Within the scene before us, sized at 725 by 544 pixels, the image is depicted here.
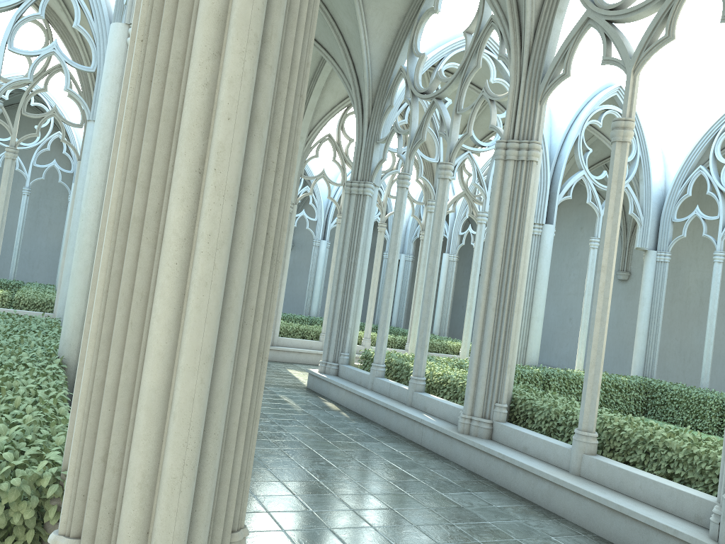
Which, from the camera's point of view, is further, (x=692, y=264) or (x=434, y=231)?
(x=692, y=264)

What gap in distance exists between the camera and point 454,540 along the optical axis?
16.6 ft

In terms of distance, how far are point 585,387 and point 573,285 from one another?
18.5 meters

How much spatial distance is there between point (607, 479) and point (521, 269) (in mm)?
2669

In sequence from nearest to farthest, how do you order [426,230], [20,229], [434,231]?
[434,231], [426,230], [20,229]

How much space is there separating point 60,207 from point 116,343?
84.9 ft

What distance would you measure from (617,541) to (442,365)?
193 inches

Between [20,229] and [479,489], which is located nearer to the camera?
[479,489]

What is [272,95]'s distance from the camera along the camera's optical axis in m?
2.46

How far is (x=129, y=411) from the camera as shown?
2.31 metres

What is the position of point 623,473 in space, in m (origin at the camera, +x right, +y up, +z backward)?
(2.45, -1.89, -5.89)

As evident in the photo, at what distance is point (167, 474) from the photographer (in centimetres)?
221

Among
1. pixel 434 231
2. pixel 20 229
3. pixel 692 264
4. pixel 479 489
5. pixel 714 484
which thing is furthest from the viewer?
pixel 20 229

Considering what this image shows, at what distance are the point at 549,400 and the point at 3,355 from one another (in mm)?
5857

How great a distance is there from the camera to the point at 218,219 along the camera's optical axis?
2250 millimetres

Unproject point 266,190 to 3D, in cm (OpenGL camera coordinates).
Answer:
(-39, 33, -252)

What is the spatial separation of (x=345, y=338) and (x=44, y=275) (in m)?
18.3

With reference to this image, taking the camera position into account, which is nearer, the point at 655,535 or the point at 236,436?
the point at 236,436

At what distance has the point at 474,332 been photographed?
7872mm

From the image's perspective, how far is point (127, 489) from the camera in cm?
225

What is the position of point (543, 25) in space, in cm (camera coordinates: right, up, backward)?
(228, 310, -792)

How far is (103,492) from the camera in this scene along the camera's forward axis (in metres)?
2.27

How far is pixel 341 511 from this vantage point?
5.37 meters
